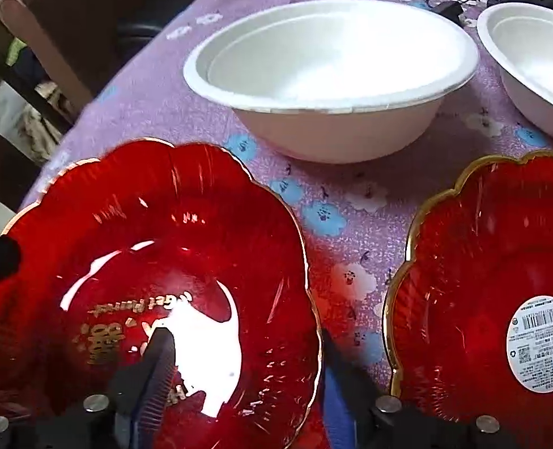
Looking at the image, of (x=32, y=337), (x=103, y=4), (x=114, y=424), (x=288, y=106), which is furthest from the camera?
(x=103, y=4)

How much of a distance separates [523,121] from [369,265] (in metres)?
0.14

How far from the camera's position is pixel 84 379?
15.4cm

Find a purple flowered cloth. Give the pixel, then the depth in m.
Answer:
(358,206), 0.172 m

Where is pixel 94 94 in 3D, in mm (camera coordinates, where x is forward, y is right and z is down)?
(1099, -657, -494)

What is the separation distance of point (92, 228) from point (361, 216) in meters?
0.15

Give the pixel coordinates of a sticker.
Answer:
(534, 336)

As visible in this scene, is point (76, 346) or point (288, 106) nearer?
point (288, 106)

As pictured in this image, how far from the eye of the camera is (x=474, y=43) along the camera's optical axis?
0.440ft

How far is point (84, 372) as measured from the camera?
0.16 metres

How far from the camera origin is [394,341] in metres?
0.11

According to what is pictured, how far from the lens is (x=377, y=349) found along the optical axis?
13.6 centimetres

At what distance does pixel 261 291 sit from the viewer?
15.2 cm

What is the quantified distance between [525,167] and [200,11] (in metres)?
0.36

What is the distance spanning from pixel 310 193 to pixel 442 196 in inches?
2.79

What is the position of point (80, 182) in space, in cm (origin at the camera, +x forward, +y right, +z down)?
(17.7, -11.1, -2.6)

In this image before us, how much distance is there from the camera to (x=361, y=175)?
18.0 centimetres

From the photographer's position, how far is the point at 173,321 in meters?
0.16

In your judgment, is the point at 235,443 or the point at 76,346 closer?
the point at 235,443
